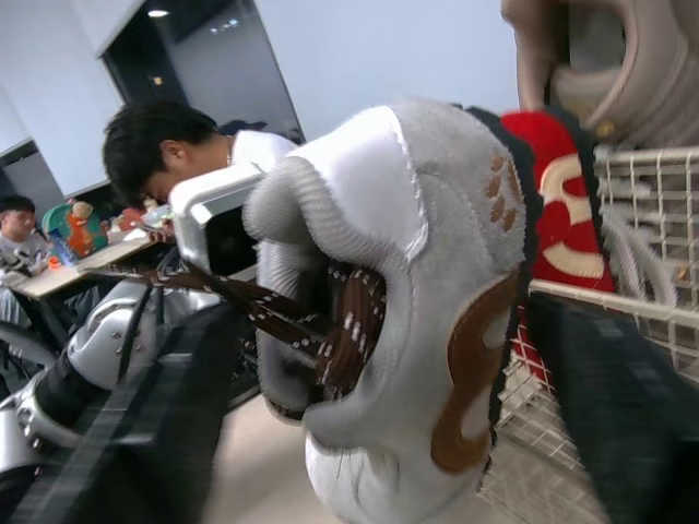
estimated 3D distance, pixel (647, 137) to pixel (130, 400) = 25 cm
pixel (683, 117) camera distance = 20 cm
lens-to-pixel (647, 137) distance = 21 cm
Distance (pixel (631, 193), pixel (429, 348)) = 21 cm
pixel (130, 400) depth value = 6 cm
pixel (429, 348) distance from viewpoint = 8 cm
viewer distance to pixel (364, 322) = 8 cm
